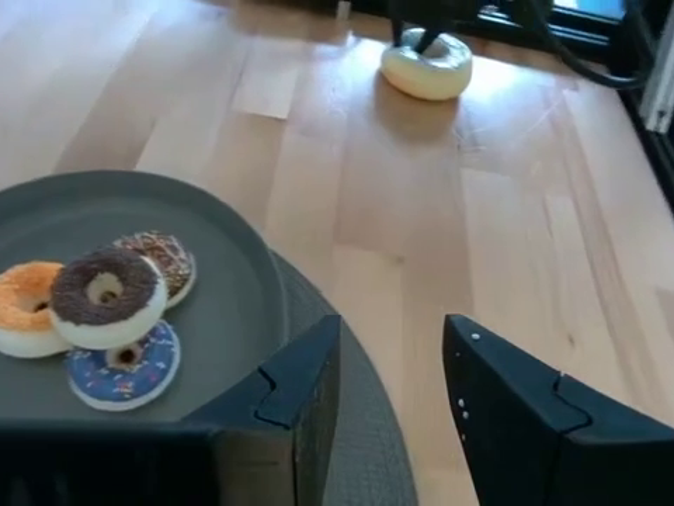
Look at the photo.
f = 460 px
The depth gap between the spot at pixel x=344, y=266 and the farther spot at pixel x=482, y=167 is 7.9 cm.
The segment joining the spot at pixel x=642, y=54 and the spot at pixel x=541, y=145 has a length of 19.1 cm.
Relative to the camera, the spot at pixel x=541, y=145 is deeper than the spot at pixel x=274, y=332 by 16.0 cm.
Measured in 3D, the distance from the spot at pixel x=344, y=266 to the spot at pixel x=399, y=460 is 11.9 cm.
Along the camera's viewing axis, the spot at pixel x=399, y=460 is 22.8 cm out.
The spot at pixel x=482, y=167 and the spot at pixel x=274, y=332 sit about 22.8 cm from each other.
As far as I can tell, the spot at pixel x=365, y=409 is 24.0 cm from the camera.
